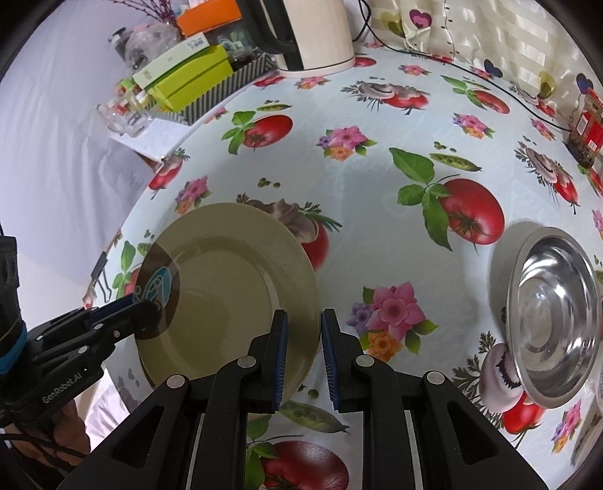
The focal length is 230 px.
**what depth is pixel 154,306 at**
14.5 centimetres

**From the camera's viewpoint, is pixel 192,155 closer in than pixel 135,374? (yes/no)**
No

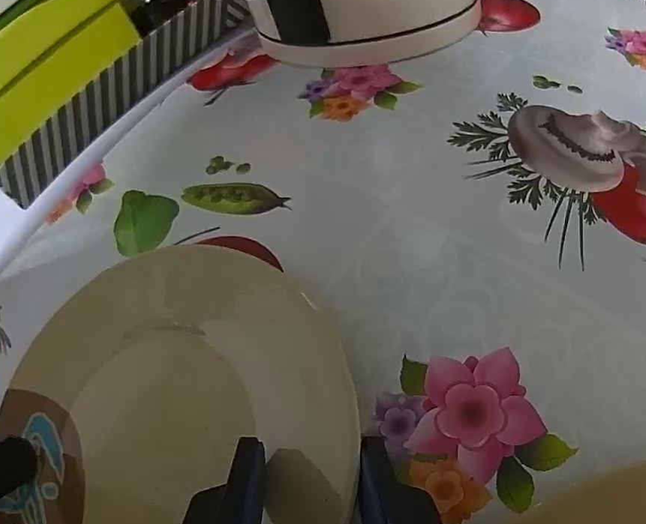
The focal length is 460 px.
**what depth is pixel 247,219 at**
19.1 centimetres

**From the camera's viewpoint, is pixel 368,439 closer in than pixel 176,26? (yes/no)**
Yes

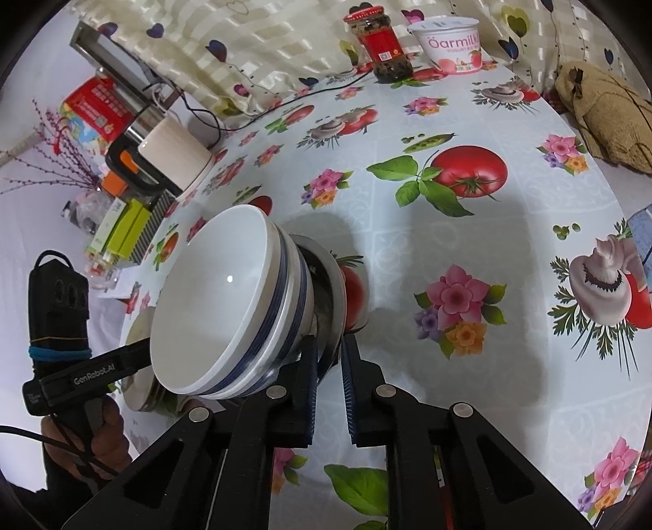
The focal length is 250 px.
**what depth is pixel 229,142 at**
54.2 centimetres

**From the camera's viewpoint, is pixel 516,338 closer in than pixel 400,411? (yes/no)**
No

